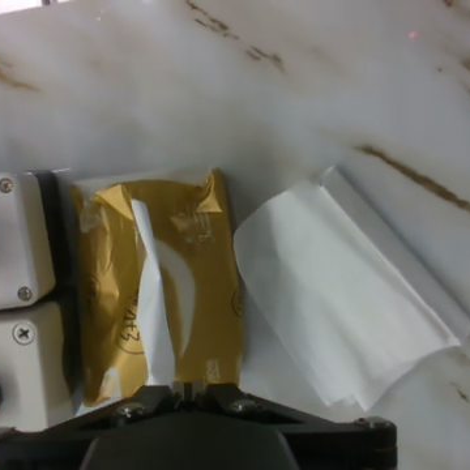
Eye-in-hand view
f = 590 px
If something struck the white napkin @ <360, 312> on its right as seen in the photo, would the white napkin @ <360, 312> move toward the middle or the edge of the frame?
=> the middle
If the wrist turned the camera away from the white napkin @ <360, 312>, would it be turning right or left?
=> left
